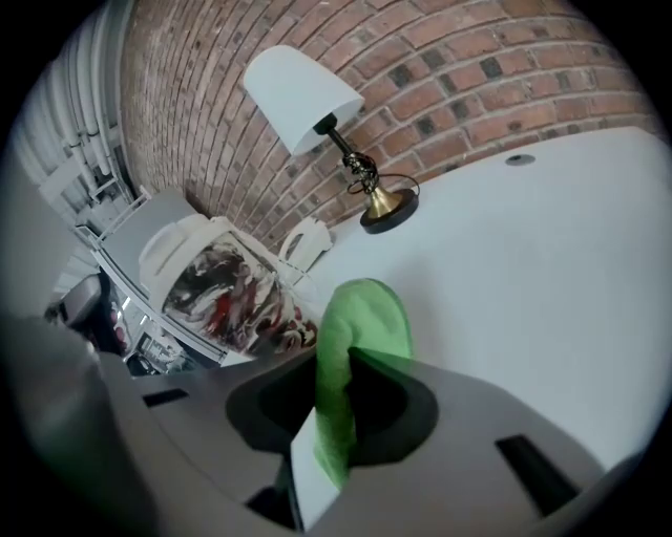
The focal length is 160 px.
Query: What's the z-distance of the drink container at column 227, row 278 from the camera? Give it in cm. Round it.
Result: It's about 9 cm away.
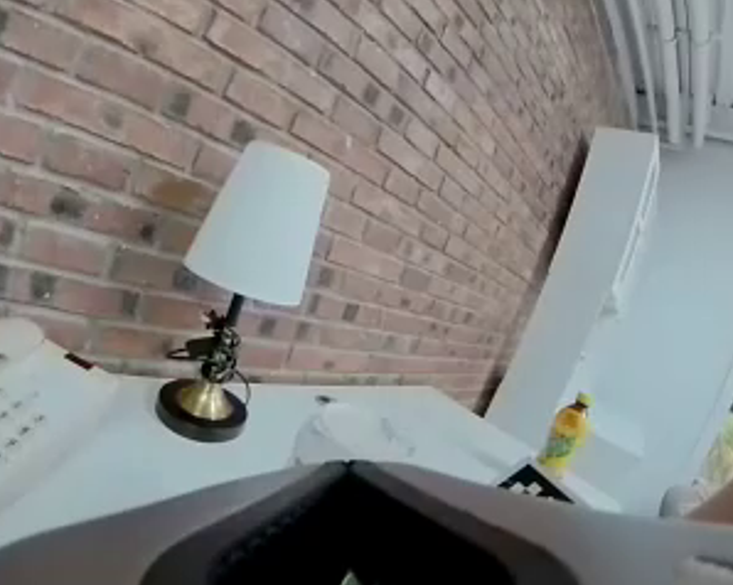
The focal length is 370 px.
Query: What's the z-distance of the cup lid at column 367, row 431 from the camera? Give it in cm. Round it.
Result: It's about 25 cm away.
